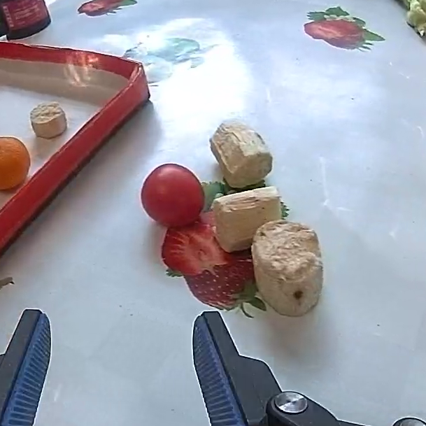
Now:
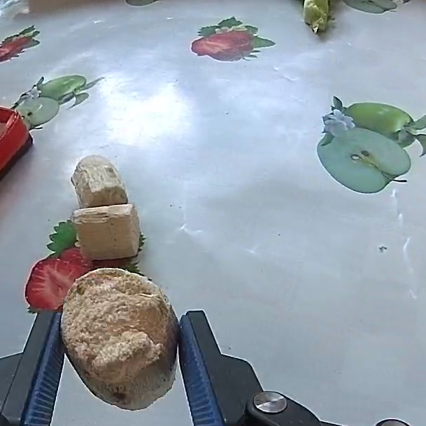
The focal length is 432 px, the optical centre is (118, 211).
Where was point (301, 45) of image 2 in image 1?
[409, 45]
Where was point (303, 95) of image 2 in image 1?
[418, 93]
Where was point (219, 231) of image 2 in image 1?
[360, 211]
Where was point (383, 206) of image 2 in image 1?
out of view
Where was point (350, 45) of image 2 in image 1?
out of view
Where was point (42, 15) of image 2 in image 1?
out of view
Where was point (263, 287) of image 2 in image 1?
[405, 269]
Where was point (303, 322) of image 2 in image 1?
out of view
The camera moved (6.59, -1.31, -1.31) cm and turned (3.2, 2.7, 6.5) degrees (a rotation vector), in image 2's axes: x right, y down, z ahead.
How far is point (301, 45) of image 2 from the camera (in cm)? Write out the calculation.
In image 1: (409, 45)
Lens distortion: too large to triangulate
Estimated depth ≈ 32.6 cm
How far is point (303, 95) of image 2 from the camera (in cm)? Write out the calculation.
In image 1: (418, 93)
Lens distortion: too large to triangulate
Estimated depth ≈ 28.0 cm
